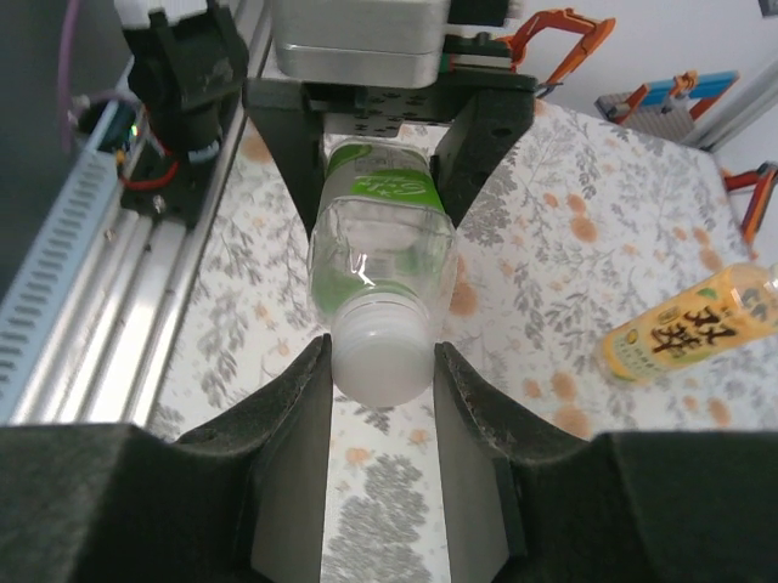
If a portrait-mode effect kept the foreground crisp and blurred the background, which of the white cap @ 382,339 or the tall amber-yellow bottle @ 727,310 would end up sharper? Return JSON. Answer: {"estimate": "the white cap"}
If one person said the white cap @ 382,339 is left of the tall amber-yellow bottle @ 727,310 and another said the tall amber-yellow bottle @ 727,310 is left of the white cap @ 382,339, which claim would be wrong, the first claim or the second claim? Return JSON. Answer: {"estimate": "the second claim"}
Suppose a toss meant for the tall amber-yellow bottle @ 727,310 hit the white cap @ 382,339 instead. Did it go wide to the right or left of the target, as seen by the camera? Return JSON. Answer: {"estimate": "left"}
If the white cap @ 382,339 were put where the tall amber-yellow bottle @ 727,310 is and the tall amber-yellow bottle @ 727,310 where the white cap @ 382,339 is, would the tall amber-yellow bottle @ 727,310 be moving toward the camera? Return JSON. Answer: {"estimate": "yes"}
